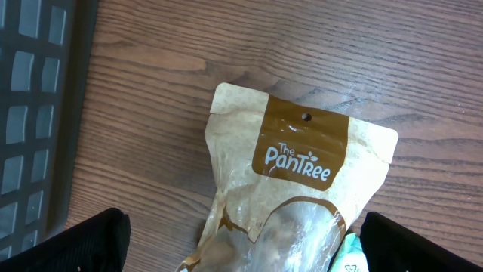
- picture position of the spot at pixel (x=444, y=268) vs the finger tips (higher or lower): lower
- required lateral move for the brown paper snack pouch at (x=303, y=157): right
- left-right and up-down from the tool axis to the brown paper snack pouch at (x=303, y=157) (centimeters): 5 right and 2 down
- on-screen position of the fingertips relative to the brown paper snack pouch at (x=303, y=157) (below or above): below
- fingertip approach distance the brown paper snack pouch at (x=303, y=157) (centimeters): 9
